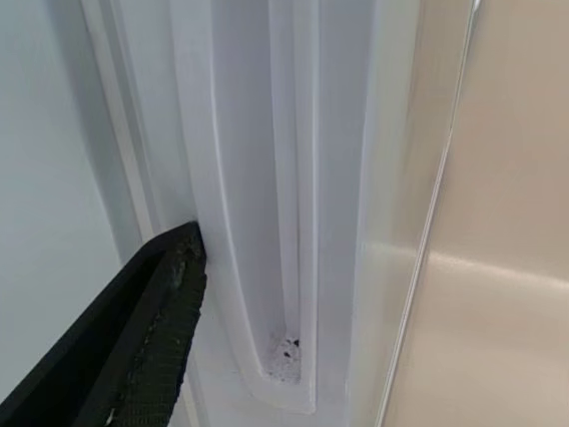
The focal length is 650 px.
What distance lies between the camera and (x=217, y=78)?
0.115 meters

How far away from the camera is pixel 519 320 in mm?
411

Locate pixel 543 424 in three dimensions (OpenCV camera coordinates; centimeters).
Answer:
(14.9, 12.1, 35.0)

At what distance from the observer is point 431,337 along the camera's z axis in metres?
0.401

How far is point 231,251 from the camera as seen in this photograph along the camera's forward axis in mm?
134

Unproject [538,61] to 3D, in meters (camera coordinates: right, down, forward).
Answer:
(0.274, -0.165, 0.686)

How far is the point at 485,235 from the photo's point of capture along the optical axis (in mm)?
474

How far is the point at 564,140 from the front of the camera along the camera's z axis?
0.569 meters

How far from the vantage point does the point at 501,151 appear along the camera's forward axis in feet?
1.828

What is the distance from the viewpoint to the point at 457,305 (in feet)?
1.384

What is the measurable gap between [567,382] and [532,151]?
0.814 ft

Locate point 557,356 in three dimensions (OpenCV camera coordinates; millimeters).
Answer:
(172, 89, 386)

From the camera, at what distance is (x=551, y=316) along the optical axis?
1.348ft
